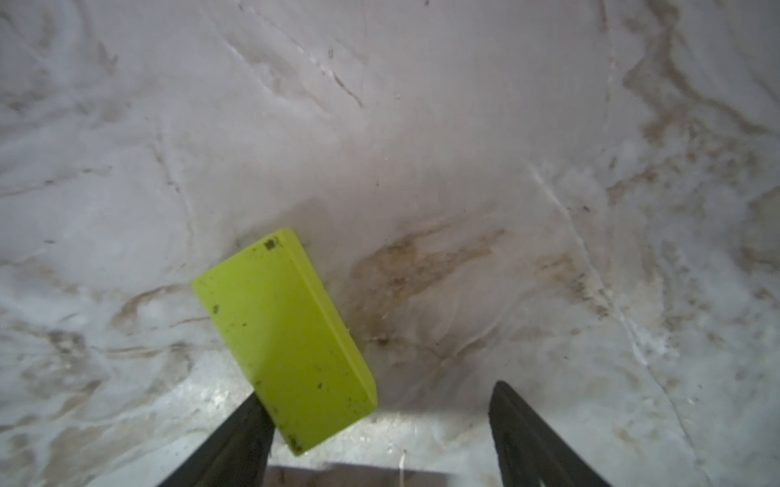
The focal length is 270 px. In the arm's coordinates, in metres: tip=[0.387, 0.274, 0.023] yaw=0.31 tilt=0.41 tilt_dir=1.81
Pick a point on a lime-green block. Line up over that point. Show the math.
Lime-green block: pixel (264, 298)
Going straight down, the gripper lands at: (380, 387)
Gap right in the image ≈ -0.035 m
Gap up in the image ≈ 0.036 m
Image right, in the arm's axes = (cos(yaw), sin(yaw)) = (cos(0.31), sin(0.31)) = (0.952, 0.305)
Image up, in the arm's axes = (-sin(yaw), cos(yaw)) = (-0.305, 0.952)
Move = gap right · image right + gap up · image up = -0.035 · (0.952, 0.305) + 0.036 · (-0.305, 0.952) = (-0.044, 0.024) m
Goal = tip + move = (0.387, 0.274) + (-0.044, 0.024) = (0.343, 0.298) m
Distance to move = √((-0.044)² + 0.024²) = 0.050 m
Lined up before moving (within 0.02 m)? 0.050 ≥ 0.02, so no
